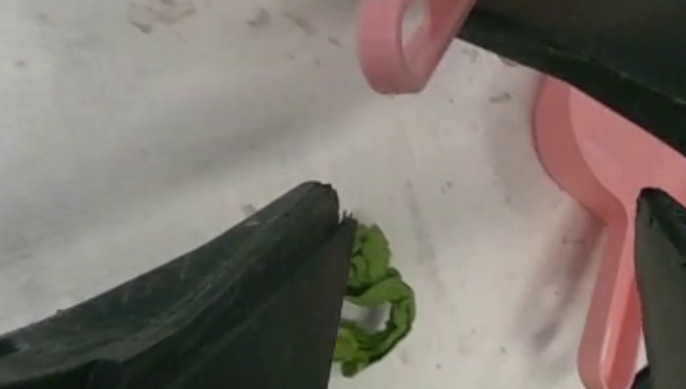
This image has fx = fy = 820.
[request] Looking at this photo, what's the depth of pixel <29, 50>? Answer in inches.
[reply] That's 10.6 inches.
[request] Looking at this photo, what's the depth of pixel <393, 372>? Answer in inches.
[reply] That's 13.2 inches.
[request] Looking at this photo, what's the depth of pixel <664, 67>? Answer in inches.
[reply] That's 5.9 inches.
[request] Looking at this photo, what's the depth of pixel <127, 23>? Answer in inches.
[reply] That's 11.1 inches.
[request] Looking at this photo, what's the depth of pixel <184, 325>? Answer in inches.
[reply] That's 3.5 inches.
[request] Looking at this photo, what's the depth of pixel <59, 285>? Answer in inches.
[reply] That's 10.9 inches.
